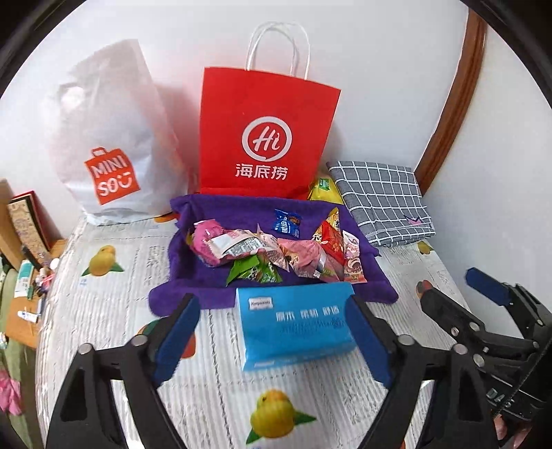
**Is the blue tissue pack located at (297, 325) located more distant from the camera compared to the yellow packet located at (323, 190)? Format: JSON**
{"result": false}

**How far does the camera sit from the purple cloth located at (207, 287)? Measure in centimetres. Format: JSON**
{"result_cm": 27.4}

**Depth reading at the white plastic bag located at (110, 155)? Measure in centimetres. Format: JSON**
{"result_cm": 23.6}

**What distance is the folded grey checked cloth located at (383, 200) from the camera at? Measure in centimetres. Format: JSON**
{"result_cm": 49.0}

